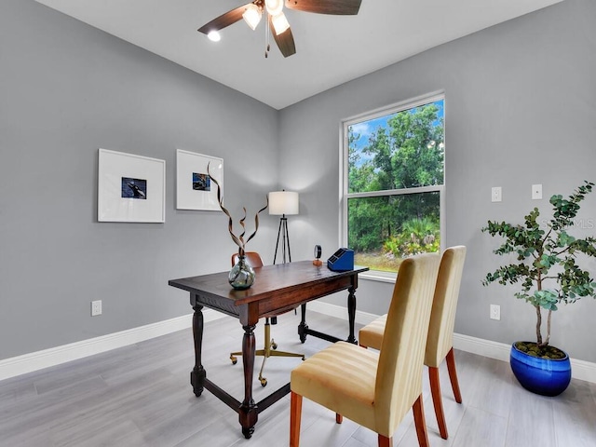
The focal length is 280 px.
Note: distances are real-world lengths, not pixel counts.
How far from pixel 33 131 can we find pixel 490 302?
3949mm

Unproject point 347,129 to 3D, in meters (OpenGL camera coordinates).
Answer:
(0.63, 1.18, -3.51)

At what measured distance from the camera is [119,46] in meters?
2.62

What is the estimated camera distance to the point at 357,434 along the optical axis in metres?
1.52

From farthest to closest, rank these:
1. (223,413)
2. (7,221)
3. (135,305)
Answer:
1. (135,305)
2. (7,221)
3. (223,413)

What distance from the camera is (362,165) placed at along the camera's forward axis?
3.37 m

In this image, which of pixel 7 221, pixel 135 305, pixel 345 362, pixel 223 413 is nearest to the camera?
pixel 345 362

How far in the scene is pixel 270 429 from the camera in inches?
60.9

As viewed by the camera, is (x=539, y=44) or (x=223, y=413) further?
(x=539, y=44)

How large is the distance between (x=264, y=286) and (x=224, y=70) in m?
2.65

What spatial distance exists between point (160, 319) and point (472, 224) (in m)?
3.13

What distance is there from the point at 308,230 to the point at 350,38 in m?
2.18

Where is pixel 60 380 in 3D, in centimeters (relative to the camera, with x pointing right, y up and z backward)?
(-172, -114, -203)

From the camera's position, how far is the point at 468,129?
2.51 m

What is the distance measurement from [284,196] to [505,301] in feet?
8.03

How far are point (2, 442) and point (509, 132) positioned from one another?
3883mm

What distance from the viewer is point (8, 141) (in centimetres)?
206

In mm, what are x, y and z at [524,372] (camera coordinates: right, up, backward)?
(1504, -985, -1854)

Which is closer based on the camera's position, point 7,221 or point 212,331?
point 7,221

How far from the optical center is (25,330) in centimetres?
212

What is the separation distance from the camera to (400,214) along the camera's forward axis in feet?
9.84

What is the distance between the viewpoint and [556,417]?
1.63 m

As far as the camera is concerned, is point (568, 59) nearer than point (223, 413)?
No
